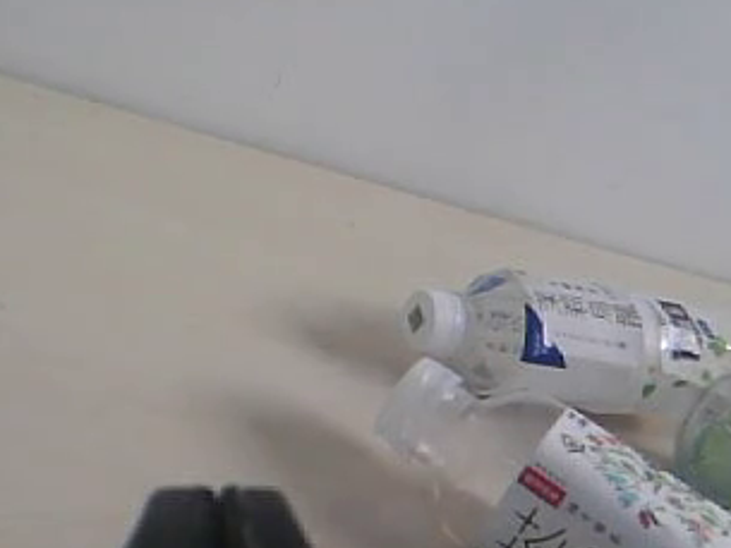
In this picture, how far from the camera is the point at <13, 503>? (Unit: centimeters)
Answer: 37.6 cm.
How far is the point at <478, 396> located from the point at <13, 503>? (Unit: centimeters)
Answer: 20.0 cm.
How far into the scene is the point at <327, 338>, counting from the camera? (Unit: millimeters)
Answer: 544 mm.
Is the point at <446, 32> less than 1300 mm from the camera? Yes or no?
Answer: Yes.
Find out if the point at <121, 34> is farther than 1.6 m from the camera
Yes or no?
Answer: No.
